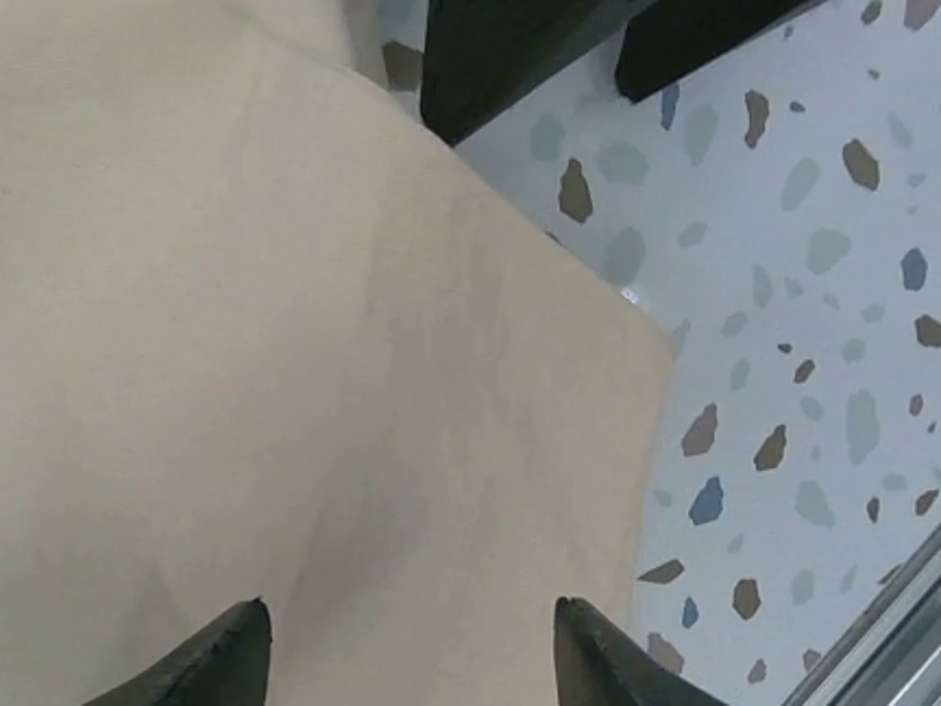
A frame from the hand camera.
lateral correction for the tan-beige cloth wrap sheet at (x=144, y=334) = left: 7.0cm
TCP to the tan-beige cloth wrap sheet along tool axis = 8.6cm
